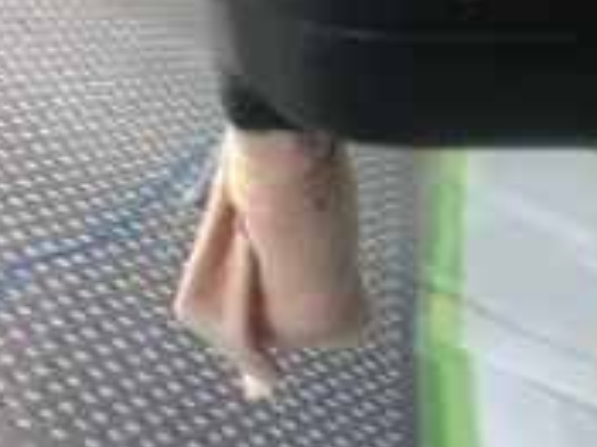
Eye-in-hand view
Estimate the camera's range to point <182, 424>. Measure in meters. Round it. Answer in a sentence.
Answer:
Point <182, 424> lies at roughly 0.68 m from the camera.
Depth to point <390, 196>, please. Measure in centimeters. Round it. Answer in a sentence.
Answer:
Point <390, 196> appears at a camera distance of 97 cm.
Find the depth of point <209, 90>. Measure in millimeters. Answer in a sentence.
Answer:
From where the picture was taken, point <209, 90> is about 944 mm away.
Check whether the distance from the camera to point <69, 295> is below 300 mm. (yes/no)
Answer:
No
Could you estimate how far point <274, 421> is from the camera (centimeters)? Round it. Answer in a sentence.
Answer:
The z-distance from the camera to point <274, 421> is 72 cm.
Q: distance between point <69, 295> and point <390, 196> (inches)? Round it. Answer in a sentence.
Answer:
The vector from point <69, 295> to point <390, 196> has a length of 14 in.
